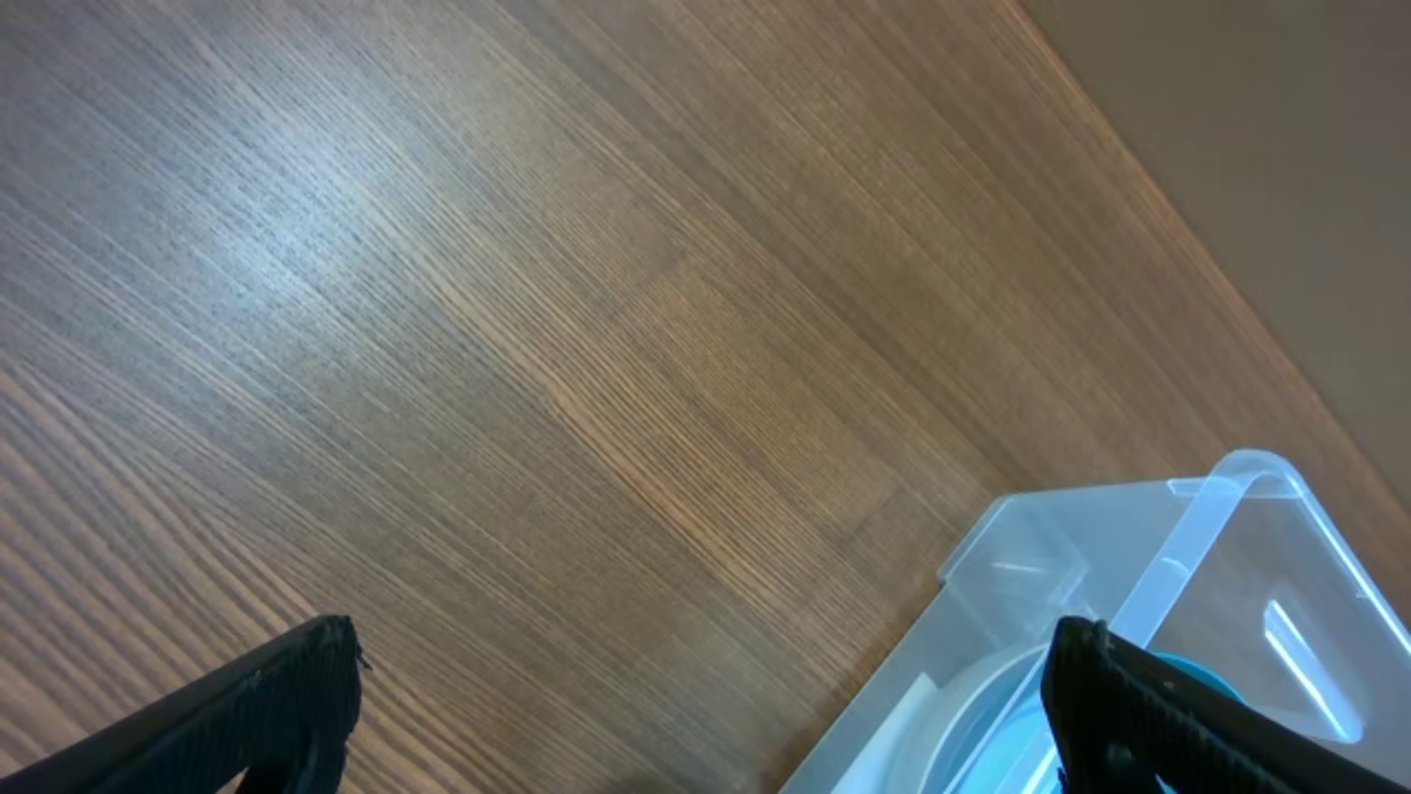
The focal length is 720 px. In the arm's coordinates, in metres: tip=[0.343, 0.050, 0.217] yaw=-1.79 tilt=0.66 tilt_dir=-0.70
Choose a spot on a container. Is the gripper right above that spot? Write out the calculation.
Container: at (1246, 620)
Spot straight below the gripper: (523, 535)
Error right in the picture ≈ 0.321 m
Error up in the picture ≈ -0.040 m
Picture right, in the arm's axes = (cos(yaw), sin(yaw)) = (cos(-1.79), sin(-1.79)) = (-0.217, -0.976)
Picture up, in the arm's axes = (-sin(yaw), cos(yaw)) = (0.976, -0.217)
Move = error right × picture right + error up × picture up = 0.321 × (-0.217, -0.976) + (-0.040) × (0.976, -0.217) = (-0.109, -0.305) m
New position = tip + move = (0.343, 0.050) + (-0.109, -0.305) = (0.234, -0.255) m
Length of the move = √((-0.109)² + (-0.305)²) = 0.324 m
Lined up (within 0.02 m)? 0.324 ≥ 0.02, so no
